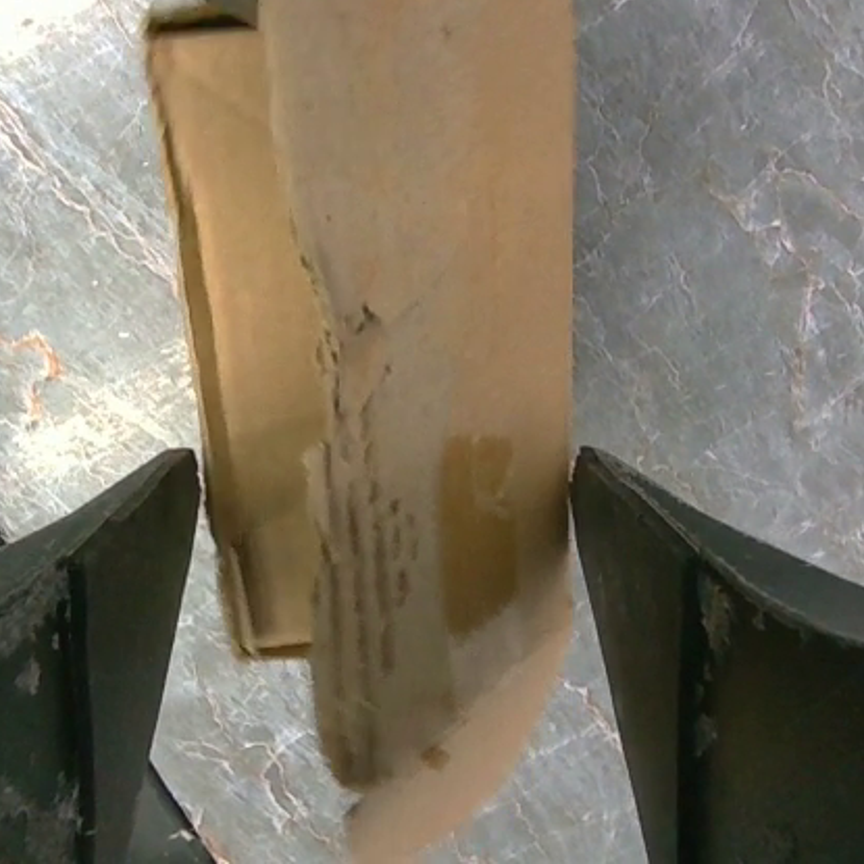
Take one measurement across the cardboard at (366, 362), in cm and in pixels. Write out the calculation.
Actual span ≈ 6.0 cm
Edges: (196, 362), (569, 362)
Span in the image = 569 - 196 = 373 px
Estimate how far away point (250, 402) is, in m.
0.133
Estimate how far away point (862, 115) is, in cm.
22.8
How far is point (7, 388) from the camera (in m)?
0.236
